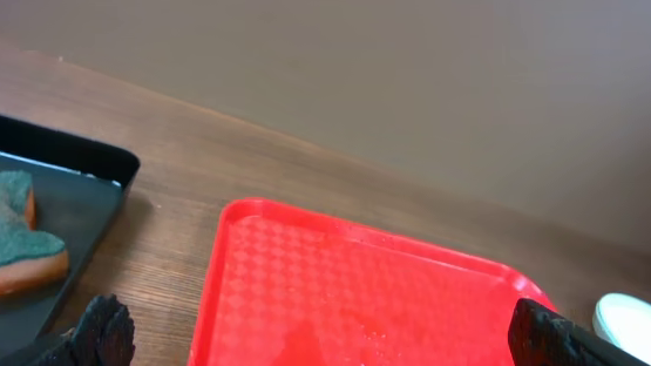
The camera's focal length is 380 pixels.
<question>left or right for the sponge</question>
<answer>left</answer>
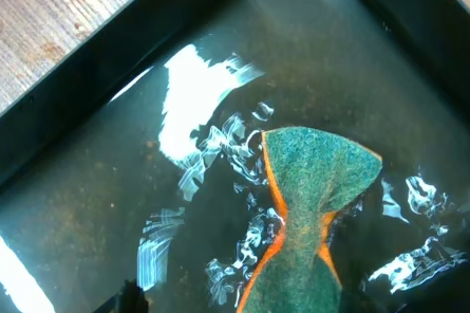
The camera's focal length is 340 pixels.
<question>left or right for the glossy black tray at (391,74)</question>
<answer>right</answer>
